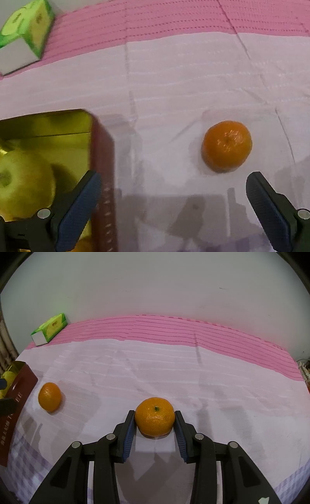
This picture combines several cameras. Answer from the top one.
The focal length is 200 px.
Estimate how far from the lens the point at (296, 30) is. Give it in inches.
Around 9 in.
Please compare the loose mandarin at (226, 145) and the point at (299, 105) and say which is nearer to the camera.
The loose mandarin at (226, 145).
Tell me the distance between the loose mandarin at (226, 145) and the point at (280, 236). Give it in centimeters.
Around 9 cm.
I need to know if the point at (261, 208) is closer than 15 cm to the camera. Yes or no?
Yes.
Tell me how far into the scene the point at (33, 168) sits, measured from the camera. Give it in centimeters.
Around 14 cm.
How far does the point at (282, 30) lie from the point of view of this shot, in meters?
Around 0.23 m.
